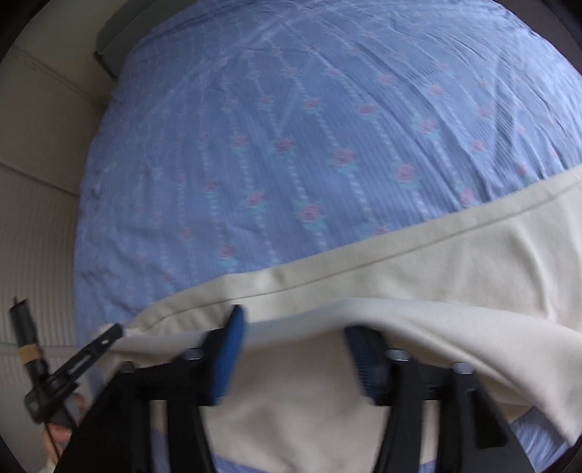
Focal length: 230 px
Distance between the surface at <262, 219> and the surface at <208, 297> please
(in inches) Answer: 4.0 inches.
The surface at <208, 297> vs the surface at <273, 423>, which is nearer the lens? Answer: The surface at <273, 423>.
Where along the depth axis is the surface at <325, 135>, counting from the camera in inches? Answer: 9.3 inches.
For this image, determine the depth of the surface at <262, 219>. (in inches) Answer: 9.5 inches.
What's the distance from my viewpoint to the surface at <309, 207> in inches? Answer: 8.9 inches.
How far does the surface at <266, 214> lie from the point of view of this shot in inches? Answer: 9.5 inches.
